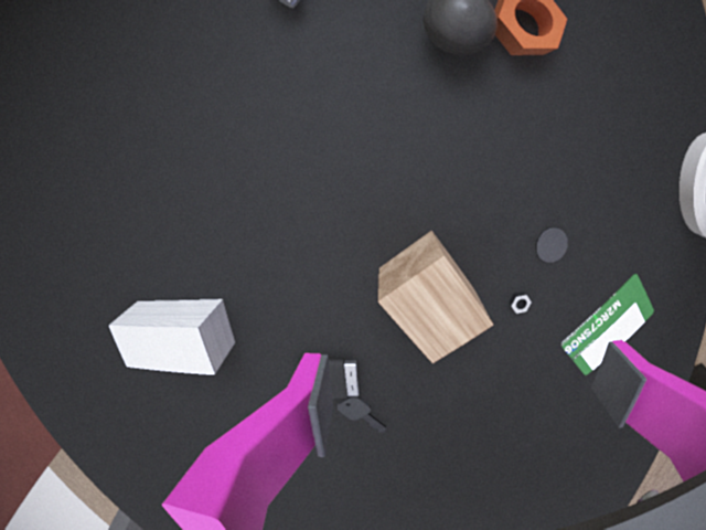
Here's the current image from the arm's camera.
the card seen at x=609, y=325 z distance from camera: 22 centimetres.
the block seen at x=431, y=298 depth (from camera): 17 centimetres.
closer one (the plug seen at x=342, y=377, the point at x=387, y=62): The point at x=387, y=62.
